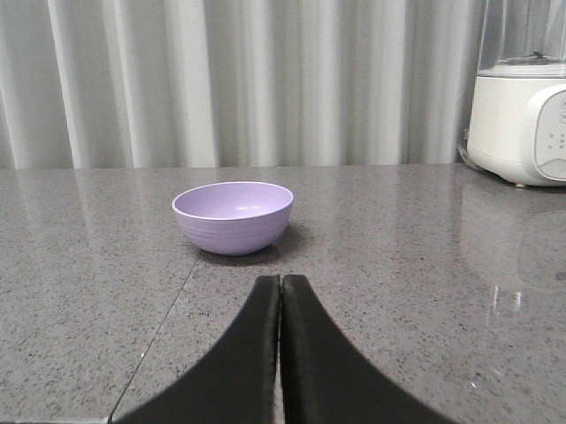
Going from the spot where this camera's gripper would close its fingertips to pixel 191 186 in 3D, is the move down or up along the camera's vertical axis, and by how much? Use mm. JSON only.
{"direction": "up", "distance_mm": 49}

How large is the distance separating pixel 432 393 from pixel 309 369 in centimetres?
24.1

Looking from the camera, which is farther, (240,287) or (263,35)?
(263,35)

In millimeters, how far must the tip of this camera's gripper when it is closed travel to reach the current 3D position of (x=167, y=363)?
225

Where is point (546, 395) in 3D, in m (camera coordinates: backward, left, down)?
(-0.271, -0.162, 0.122)

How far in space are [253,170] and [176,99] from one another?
8.41 inches

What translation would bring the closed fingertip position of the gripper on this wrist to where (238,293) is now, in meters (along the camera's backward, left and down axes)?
(-0.278, 0.040, 0.057)

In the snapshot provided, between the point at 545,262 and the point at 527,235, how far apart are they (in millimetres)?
72

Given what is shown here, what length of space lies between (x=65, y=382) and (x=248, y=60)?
26.15 inches

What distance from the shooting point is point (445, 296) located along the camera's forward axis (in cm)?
38.5

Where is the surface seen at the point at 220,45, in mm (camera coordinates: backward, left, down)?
(-829, 116, -287)

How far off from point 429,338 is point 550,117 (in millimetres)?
433

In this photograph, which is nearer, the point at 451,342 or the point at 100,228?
the point at 451,342

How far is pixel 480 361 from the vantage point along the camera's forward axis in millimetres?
303

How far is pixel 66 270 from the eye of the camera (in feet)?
1.493

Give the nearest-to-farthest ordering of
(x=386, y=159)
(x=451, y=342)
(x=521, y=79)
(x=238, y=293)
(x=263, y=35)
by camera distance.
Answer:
(x=451, y=342) < (x=238, y=293) < (x=521, y=79) < (x=263, y=35) < (x=386, y=159)

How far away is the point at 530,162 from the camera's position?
2.083ft

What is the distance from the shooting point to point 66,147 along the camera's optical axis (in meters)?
0.933

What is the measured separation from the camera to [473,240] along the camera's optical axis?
49.6 centimetres

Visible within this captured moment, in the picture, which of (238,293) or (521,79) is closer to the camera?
(238,293)

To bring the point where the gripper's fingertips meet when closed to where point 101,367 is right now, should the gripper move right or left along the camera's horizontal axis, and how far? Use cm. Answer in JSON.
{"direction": "left", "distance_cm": 12.6}

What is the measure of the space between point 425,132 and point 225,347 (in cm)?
86.8

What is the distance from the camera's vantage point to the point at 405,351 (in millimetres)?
316

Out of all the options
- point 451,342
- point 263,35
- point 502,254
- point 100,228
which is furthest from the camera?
point 263,35

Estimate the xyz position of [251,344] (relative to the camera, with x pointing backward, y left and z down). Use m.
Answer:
(-0.081, 0.006, 0.027)

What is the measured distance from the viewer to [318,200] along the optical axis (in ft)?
2.138

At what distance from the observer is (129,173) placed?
0.847 metres
